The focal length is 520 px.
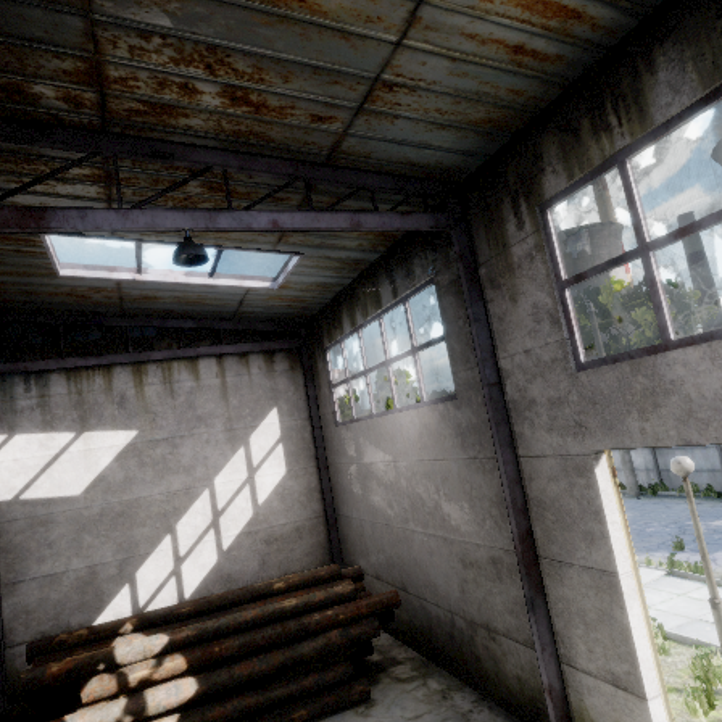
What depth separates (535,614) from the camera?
6879mm

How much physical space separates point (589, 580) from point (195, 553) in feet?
31.2

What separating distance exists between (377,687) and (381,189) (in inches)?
335

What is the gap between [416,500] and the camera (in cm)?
987

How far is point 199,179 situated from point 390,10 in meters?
3.49

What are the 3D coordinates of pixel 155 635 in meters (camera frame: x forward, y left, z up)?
(8.20, 3.39, -4.52)

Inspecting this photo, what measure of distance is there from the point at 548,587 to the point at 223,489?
28.4 ft

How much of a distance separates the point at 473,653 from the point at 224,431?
25.8ft

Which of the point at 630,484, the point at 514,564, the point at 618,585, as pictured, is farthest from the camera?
the point at 630,484

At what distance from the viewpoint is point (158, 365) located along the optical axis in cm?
1307

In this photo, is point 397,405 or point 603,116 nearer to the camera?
point 603,116

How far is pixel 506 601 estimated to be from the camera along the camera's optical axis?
772cm

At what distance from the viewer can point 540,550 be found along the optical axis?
6.98m

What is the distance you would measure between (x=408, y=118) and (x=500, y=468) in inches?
183

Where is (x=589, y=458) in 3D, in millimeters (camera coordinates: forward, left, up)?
(6135, -2617, -1135)

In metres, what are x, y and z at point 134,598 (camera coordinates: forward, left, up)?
(11.80, 5.39, -5.64)

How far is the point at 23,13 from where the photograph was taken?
4283 millimetres

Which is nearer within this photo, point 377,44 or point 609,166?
point 377,44

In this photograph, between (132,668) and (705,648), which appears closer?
(132,668)

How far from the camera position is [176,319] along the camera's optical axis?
13322 millimetres

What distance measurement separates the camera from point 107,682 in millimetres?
7554

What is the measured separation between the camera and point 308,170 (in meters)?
6.85

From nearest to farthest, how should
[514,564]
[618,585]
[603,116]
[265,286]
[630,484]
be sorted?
[603,116]
[618,585]
[514,564]
[265,286]
[630,484]
